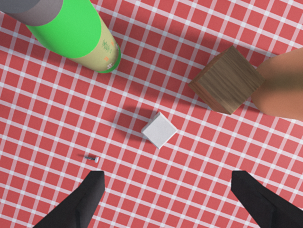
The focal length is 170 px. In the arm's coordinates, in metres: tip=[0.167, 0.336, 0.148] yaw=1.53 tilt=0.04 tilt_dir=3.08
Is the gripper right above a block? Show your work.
Block: pixel (159, 130)
Where the gripper would land: (161, 145)
Offset right in the image ≈ -0.002 m
Offset up in the image ≈ 0.017 m
Image right, in the arm's axes = (cos(yaw), sin(yaw)) = (cos(1.53), sin(1.53)) = (0.041, 0.999)
Image up, in the arm's axes = (-sin(yaw), cos(yaw)) = (-0.999, 0.041)
Move = offset right × image right + offset up × image up = -0.002 × (0.041, 0.999) + 0.017 × (-0.999, 0.041) = (-0.017, -0.001) m
Target = tip + move = (0.167, 0.336) + (-0.017, -0.001) = (0.150, 0.335) m
Length of the move = √((-0.017)² + (-0.001)²) = 0.017 m
Lined up (within 0.02 m)? 0.017 < 0.02, so yes
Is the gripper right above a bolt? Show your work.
Bolt: pixel (92, 158)
Where the gripper would land: (161, 145)
Offset right in the image ≈ -0.084 m
Offset up in the image ≈ -0.022 m
Image right, in the arm's axes = (cos(yaw), sin(yaw)) = (cos(1.53), sin(1.53)) = (0.041, 0.999)
Image up, in the arm's axes = (-sin(yaw), cos(yaw)) = (-0.999, 0.041)
Move = offset right × image right + offset up × image up = -0.084 × (0.041, 0.999) + (-0.022) × (-0.999, 0.041) = (0.019, -0.085) m
Target = tip + move = (0.167, 0.336) + (0.019, -0.085) = (0.186, 0.251) m
Length of the move = √(0.019² + (-0.085)²) = 0.087 m
Lined up (within 0.02 m)? 0.087 ≥ 0.02, so no
